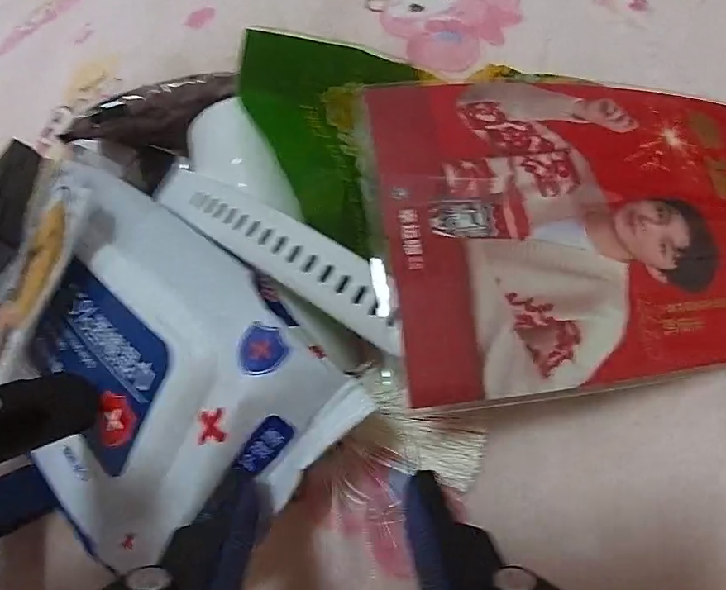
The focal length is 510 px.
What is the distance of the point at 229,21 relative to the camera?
0.749 ft

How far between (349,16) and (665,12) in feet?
0.51

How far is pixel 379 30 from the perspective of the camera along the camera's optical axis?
21.3 cm

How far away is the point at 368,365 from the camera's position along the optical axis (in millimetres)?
121

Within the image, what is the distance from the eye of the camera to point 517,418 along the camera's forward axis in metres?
0.13

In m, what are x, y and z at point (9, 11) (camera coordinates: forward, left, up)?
(0.382, 0.361, 0.317)

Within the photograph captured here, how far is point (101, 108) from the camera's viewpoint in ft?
0.57

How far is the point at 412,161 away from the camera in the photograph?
0.424 ft

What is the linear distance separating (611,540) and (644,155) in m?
0.11

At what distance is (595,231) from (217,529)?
0.371 feet

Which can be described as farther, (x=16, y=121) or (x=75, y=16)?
(x=75, y=16)

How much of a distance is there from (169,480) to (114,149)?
0.13m

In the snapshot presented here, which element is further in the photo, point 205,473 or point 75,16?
point 75,16

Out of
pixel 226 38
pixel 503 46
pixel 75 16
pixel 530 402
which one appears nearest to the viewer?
pixel 530 402

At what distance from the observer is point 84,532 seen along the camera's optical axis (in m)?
0.12

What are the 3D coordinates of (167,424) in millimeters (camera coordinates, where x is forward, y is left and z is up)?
(112, 46, -30)

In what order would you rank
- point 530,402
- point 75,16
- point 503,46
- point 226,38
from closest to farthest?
point 530,402 < point 503,46 < point 226,38 < point 75,16

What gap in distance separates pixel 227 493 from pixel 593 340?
0.09m

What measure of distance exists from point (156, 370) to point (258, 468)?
0.04m

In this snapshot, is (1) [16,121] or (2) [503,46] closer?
(2) [503,46]

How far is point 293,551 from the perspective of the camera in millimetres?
120

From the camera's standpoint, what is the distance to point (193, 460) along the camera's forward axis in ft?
0.35

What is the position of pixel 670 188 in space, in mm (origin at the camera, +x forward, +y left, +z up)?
(127, -89, 33)
